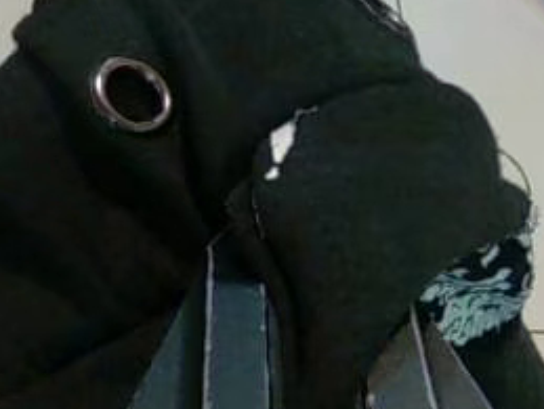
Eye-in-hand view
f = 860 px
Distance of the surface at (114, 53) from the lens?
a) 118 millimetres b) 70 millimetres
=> a)
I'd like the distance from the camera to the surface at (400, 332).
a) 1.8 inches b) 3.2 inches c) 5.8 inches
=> b)
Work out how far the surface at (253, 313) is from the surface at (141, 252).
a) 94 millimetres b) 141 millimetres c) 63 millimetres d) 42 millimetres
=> d)
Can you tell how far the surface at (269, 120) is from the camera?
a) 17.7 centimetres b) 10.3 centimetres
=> b)
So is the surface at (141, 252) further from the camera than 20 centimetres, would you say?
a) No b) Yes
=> a)
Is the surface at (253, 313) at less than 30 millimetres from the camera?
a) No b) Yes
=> a)
